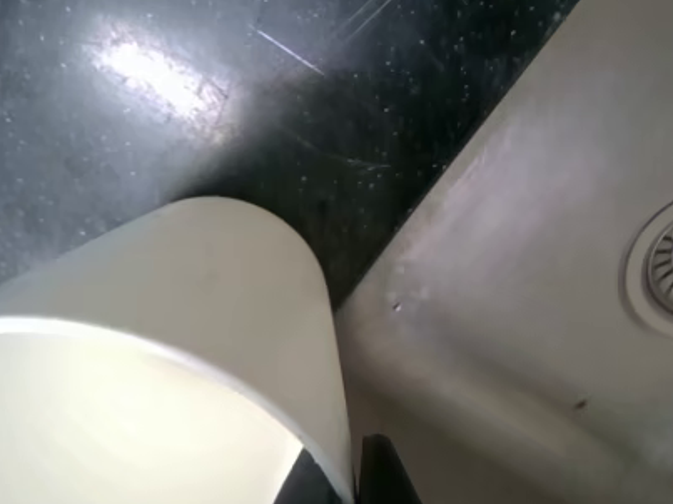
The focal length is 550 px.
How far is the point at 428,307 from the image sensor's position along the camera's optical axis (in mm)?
152

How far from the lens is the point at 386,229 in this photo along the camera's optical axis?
0.143 m

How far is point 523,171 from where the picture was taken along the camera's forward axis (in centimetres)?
13.0

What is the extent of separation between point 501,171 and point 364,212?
0.035 m

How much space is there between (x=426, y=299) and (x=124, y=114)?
92 mm

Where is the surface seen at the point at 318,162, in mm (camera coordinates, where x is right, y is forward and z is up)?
(-4, 136, 22)

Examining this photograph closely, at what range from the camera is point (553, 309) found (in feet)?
0.484

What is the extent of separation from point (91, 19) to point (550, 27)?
10.1cm

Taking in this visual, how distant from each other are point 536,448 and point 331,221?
0.102m

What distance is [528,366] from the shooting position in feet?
0.518

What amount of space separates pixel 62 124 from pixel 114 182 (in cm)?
1.9

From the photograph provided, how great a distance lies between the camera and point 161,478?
0.418ft

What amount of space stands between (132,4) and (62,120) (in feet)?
0.120

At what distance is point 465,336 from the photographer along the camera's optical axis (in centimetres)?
15.6

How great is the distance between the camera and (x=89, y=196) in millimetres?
150

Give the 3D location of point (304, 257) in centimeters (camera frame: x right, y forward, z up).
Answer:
(-0.8, 13.5, -0.2)

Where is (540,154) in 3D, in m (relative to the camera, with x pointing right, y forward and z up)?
(0.048, 0.128, 0.023)

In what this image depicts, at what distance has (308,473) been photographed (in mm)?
75
